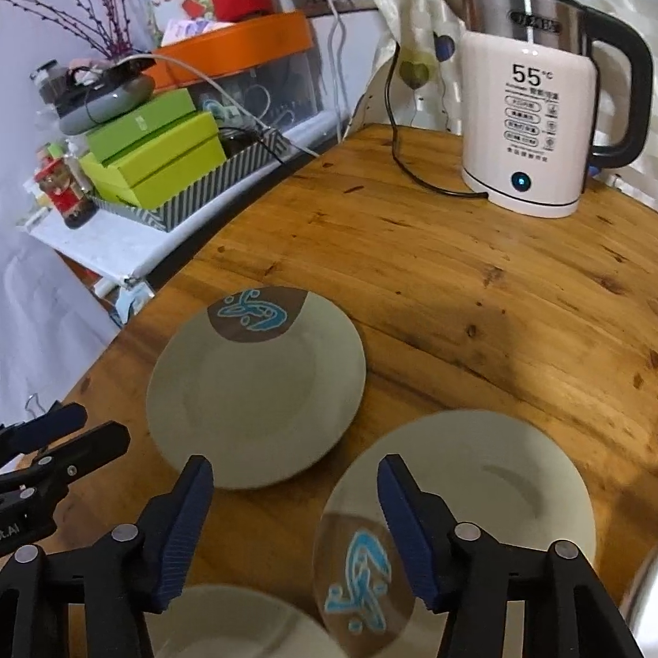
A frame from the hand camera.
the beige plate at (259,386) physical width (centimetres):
15
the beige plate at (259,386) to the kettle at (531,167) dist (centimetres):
31
